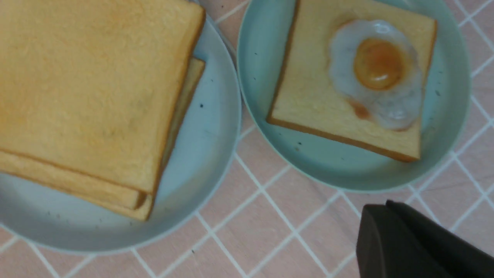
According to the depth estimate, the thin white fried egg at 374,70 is 10.6 inches from the camera.
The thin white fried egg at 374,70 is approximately 3.5 inches in width.
